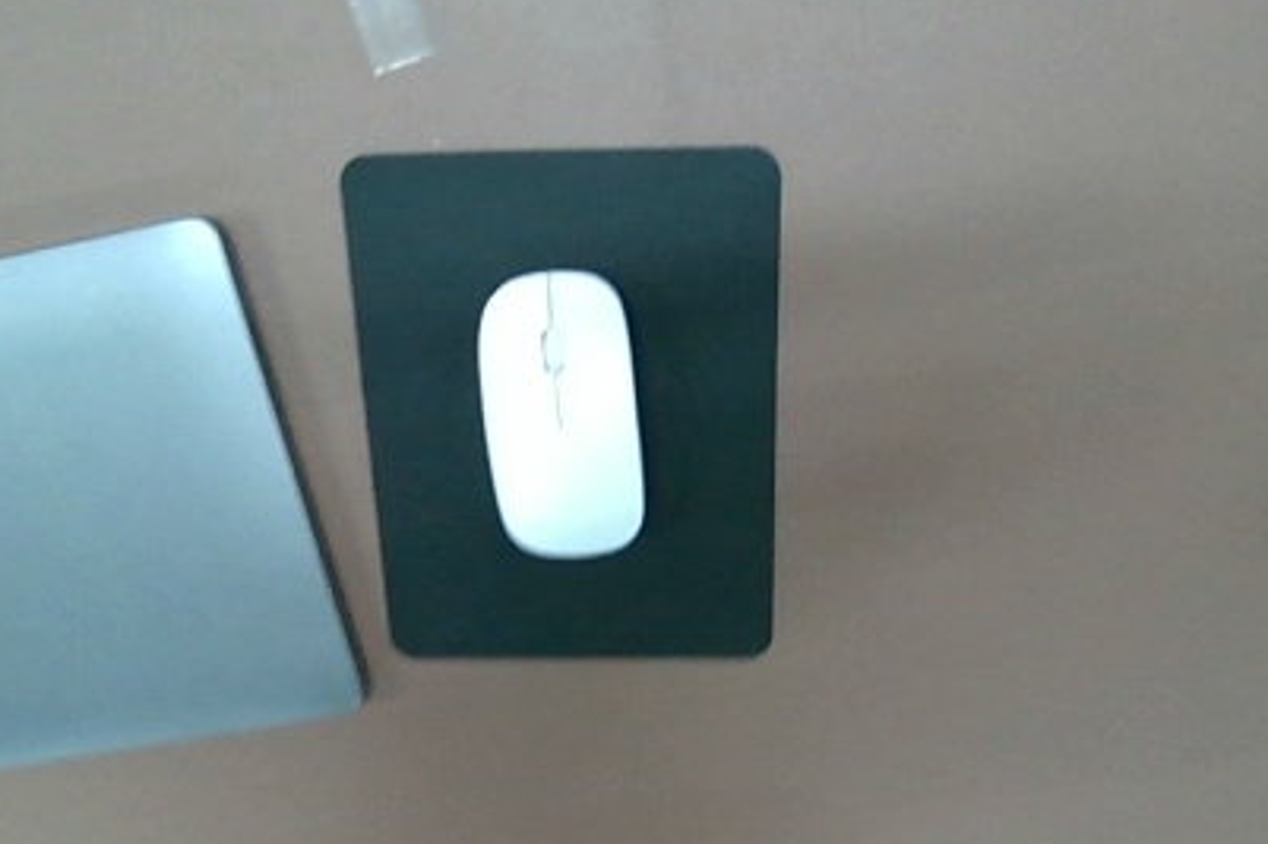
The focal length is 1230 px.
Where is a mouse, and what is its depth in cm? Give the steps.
Location: (561, 415)
Edge pixels: (547, 274), (574, 557)
Size in pixels = sqrt((574 - 547)^2 + (557 - 274)^2) = 284 px
True size ≈ 11.2 cm
Distance = focal length * true size / size in pixels = 1230 * 11.2 / 284 = 48.5 cm
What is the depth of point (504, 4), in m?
0.429
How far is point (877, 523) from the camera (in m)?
0.500
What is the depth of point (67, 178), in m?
0.457
